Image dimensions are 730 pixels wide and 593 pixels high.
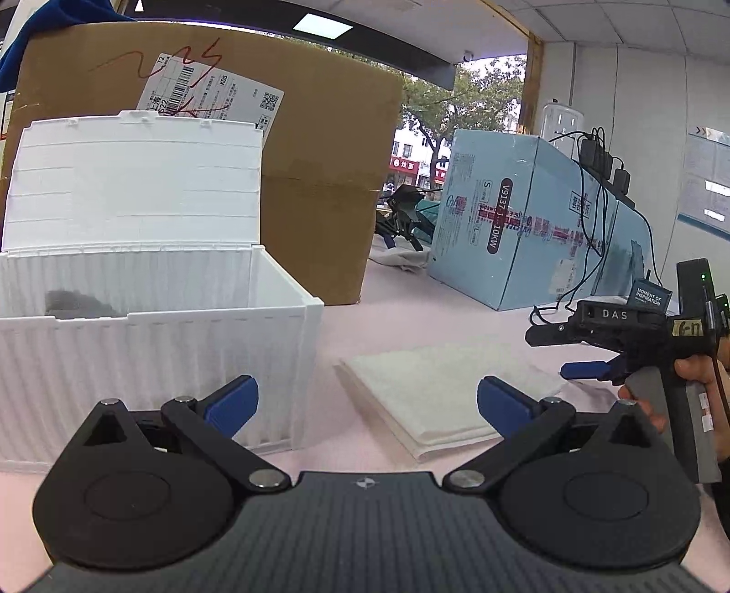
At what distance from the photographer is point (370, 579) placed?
36 mm

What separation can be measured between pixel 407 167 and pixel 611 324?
429.1cm

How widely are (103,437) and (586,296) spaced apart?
94.1cm

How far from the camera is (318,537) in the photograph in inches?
1.75

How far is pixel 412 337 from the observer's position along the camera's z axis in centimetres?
36.5

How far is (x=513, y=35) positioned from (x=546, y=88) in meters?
0.709

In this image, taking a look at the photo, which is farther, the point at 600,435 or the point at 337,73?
the point at 337,73

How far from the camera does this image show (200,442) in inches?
2.78

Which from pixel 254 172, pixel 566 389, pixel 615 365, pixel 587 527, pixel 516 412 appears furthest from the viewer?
pixel 566 389

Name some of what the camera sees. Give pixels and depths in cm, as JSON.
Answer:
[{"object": "pink bench", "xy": [402, 310], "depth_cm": 43.6}]

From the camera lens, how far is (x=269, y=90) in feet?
0.880

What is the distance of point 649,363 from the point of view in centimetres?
21.1

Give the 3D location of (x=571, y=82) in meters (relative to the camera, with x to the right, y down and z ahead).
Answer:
(1.818, -1.901, 2.163)

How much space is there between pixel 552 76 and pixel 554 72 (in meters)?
0.050

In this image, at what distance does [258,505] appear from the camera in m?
0.051

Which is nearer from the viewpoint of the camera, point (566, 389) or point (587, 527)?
point (587, 527)

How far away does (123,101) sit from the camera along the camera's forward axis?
7.92 inches

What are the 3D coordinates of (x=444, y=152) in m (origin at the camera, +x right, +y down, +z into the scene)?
(1.012, -1.858, 4.035)
